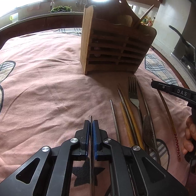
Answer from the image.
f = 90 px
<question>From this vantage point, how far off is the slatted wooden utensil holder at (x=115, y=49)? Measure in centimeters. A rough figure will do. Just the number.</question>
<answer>16</answer>
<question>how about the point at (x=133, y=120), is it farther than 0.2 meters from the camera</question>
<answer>No</answer>
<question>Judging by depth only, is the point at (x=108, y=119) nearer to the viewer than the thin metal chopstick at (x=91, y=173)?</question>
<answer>No</answer>
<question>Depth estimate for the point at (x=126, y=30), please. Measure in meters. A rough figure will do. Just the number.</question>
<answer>0.12</answer>
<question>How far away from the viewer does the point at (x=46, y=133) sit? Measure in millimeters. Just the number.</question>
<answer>104</answer>
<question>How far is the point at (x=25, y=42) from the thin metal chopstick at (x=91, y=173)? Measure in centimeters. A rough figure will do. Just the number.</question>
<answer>46</answer>
